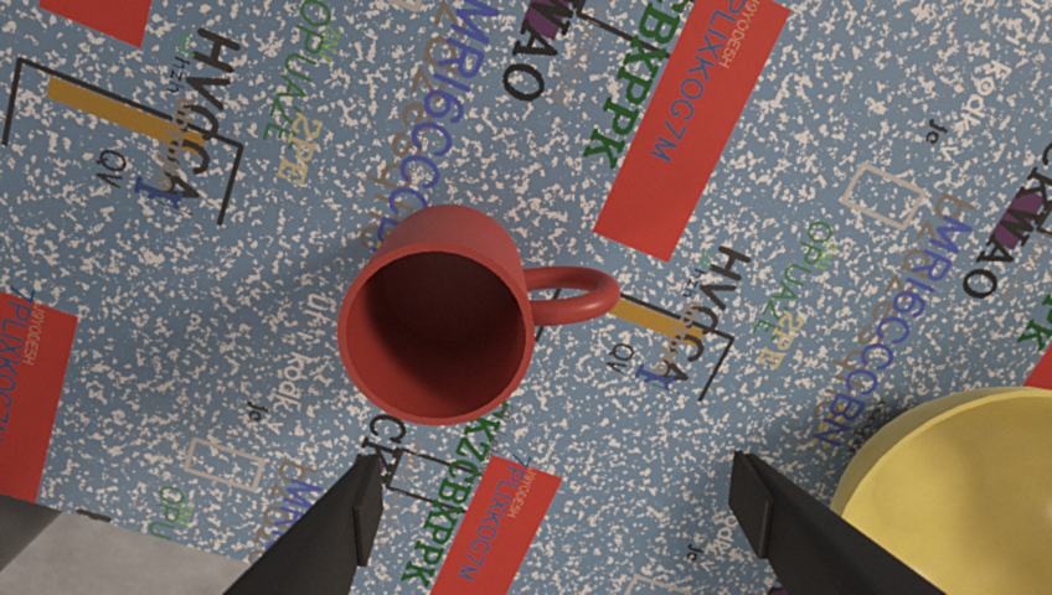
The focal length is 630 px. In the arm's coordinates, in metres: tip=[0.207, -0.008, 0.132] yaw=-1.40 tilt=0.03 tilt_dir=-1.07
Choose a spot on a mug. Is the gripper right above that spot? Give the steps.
Mug: at (453, 316)
Where the gripper would land: (528, 322)
Error right in the image ≈ -0.031 m
Error up in the image ≈ -0.024 m
Image right, in the arm's axes = (cos(yaw), sin(yaw)) = (cos(-1.40), sin(-1.40)) = (0.170, -0.985)
Image up, in the arm's axes = (-sin(yaw), cos(yaw)) = (0.985, 0.170)
Move = error right * image right + error up * image up = -0.031 * (0.170, -0.985) + (-0.024) * (0.985, 0.170) = (-0.029, 0.026) m
Target = tip + move = (0.207, -0.008) + (-0.029, 0.026) = (0.178, 0.018) m
Distance to move = sqrt((-0.029)^2 + 0.026^2) = 0.039 m
Lined up (within 0.02 m)? 0.039 >= 0.02, so no
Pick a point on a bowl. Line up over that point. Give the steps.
Bowl: at (962, 491)
Where the gripper would land: (528, 322)
Error right in the image ≈ 0.241 m
Error up in the image ≈ -0.128 m
Image right, in the arm's axes = (cos(yaw), sin(yaw)) = (cos(-1.40), sin(-1.40)) = (0.170, -0.985)
Image up, in the arm's axes = (-sin(yaw), cos(yaw)) = (0.985, 0.170)
Move = error right * image right + error up * image up = 0.241 * (0.170, -0.985) + (-0.128) * (0.985, 0.170) = (-0.085, -0.259) m
Target = tip + move = (0.207, -0.008) + (-0.085, -0.259) = (0.122, -0.267) m
Distance to move = sqrt((-0.085)^2 + (-0.259)^2) = 0.273 m
Already lined up (within 0.02 m)? 0.273 >= 0.02, so no
